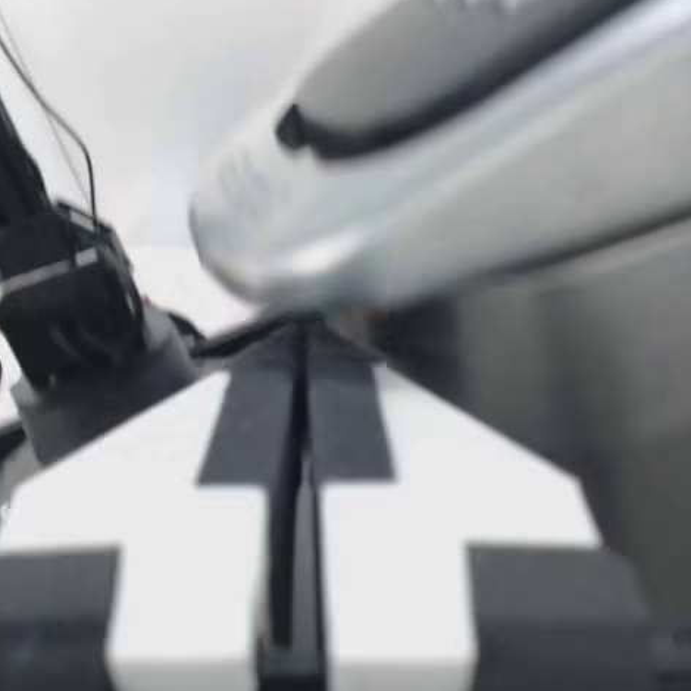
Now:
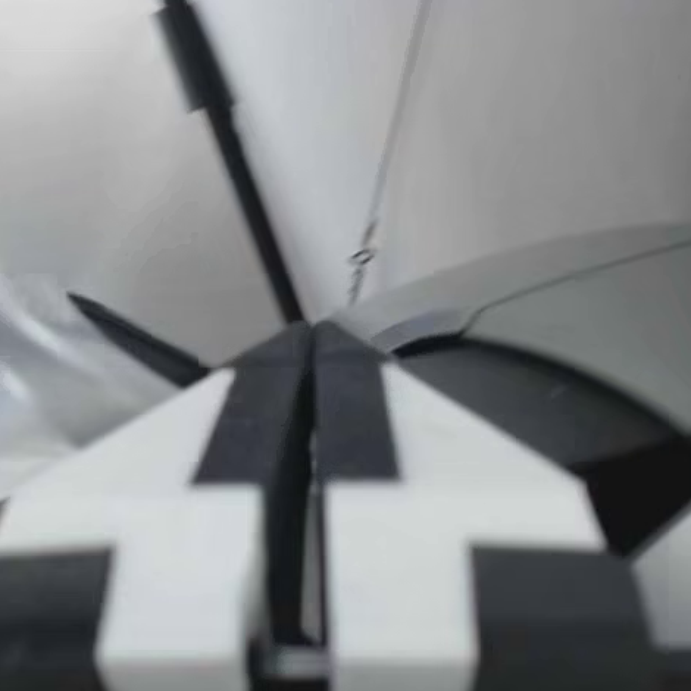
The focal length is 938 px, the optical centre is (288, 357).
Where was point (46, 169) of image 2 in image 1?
out of view
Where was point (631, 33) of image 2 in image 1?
out of view
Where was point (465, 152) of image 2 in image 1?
out of view
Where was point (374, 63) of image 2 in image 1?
out of view
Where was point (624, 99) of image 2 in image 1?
out of view
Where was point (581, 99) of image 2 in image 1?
out of view
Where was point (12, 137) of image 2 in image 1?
out of view
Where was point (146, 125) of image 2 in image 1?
out of view
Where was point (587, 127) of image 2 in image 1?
out of view
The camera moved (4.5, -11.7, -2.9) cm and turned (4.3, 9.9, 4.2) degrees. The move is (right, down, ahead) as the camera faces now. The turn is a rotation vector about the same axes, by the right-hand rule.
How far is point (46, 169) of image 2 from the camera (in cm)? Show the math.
Match in image 1: out of view, so can't triangulate
Depth by eye ~ 74.9 cm
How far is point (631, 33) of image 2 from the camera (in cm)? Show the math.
Match in image 1: out of view, so can't triangulate
Depth by eye ~ 37.8 cm
